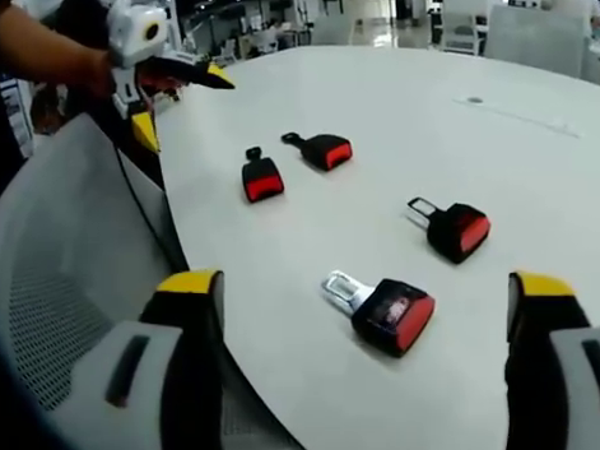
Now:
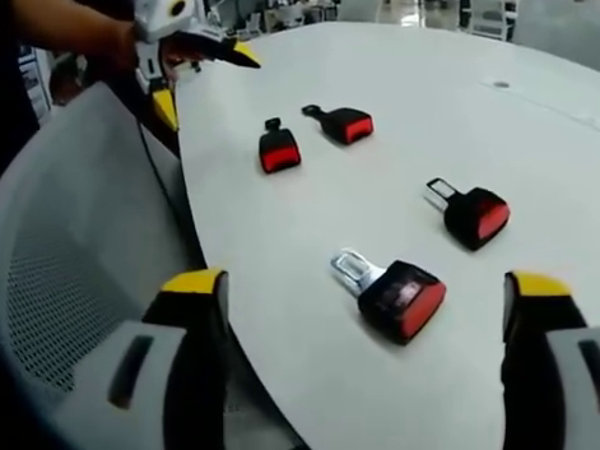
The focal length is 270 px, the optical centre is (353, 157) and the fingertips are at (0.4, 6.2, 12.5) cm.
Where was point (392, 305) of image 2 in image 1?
[383, 320]
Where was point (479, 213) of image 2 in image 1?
[460, 228]
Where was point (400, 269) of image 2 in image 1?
[389, 287]
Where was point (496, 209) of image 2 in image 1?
[476, 223]
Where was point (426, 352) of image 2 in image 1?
[420, 364]
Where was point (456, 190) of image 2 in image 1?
[437, 207]
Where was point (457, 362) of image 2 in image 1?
[453, 371]
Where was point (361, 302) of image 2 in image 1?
[354, 321]
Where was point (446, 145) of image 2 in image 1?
[423, 165]
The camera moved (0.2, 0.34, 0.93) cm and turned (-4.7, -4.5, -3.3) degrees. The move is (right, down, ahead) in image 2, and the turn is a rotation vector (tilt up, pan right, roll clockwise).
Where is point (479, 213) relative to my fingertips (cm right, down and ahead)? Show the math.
In image 1: (460, 228)
Lens distortion: too large to triangulate
Depth ~ 20.2 cm
Right of the camera ~ 10.4 cm
Down from the camera ~ 4.6 cm
From the fingertips = (right, down, depth) - fingertips = (10.4, 4.6, 20.2) - (0.4, 6.2, 12.5) = (10.0, -1.6, 7.7) cm
Would closing now pinch that exact spot? no
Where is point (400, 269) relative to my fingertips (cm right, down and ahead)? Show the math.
In image 1: (389, 287)
Lens distortion: too large to triangulate
Depth ~ 17.3 cm
Right of the camera ~ 3.2 cm
Down from the camera ~ 7.8 cm
From the fingertips = (right, down, depth) - fingertips = (3.2, 7.8, 17.3) - (0.4, 6.2, 12.5) = (2.8, 1.6, 4.8) cm
Would closing now pinch that exact spot? no
